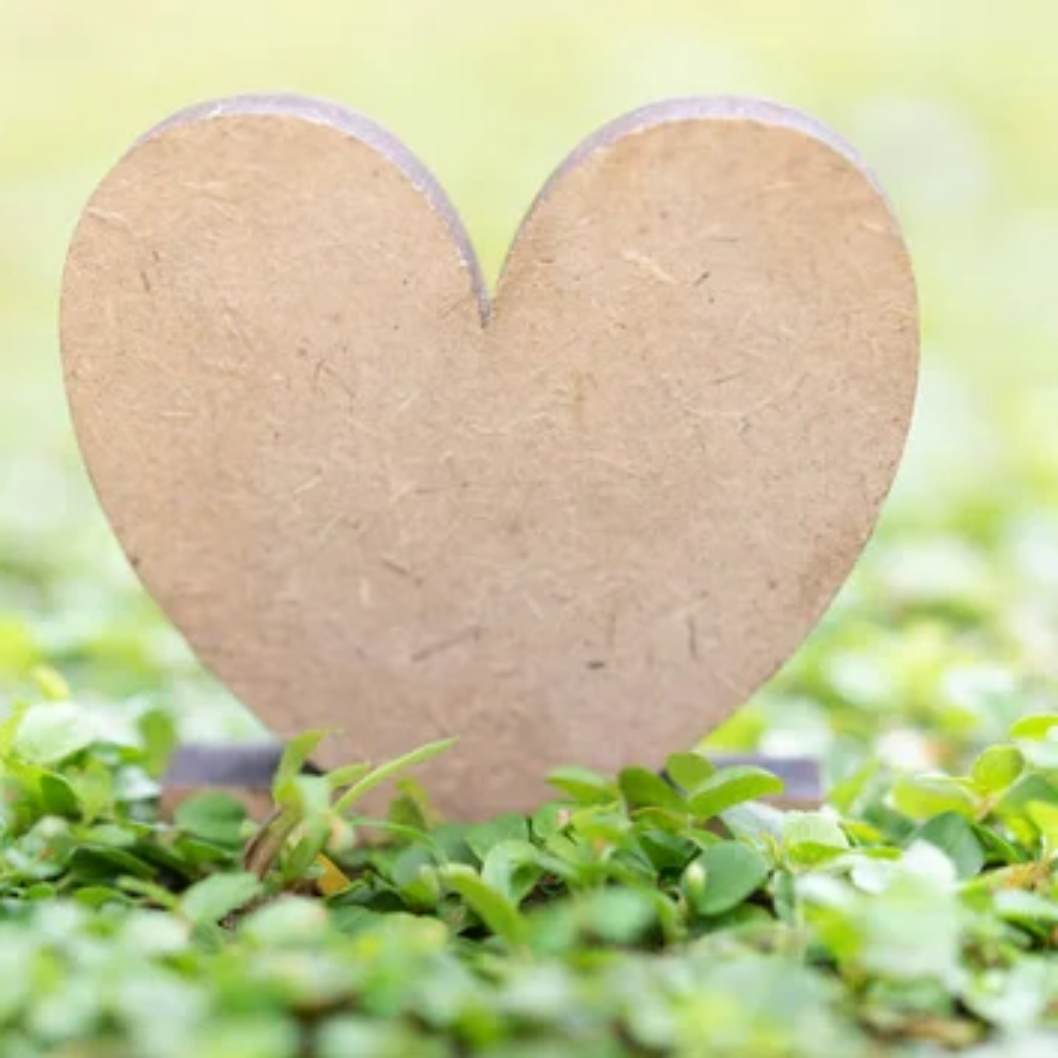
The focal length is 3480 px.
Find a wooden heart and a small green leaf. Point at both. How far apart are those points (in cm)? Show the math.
Wooden heart: pixel (494, 425), depth ≈ 43.2 cm
Small green leaf: pixel (393, 772), depth ≈ 42.5 cm
Gap in the image plane ≈ 4.5 cm
Depth gap = 43.2 − 42.5 = 0.7 cm
Straight-line distance = √(gap in the image plane² + depth gap²) = √(4.5² + 0.7²) = 4.6 cm
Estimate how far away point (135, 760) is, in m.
0.460
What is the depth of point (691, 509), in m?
0.434
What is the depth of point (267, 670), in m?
0.446
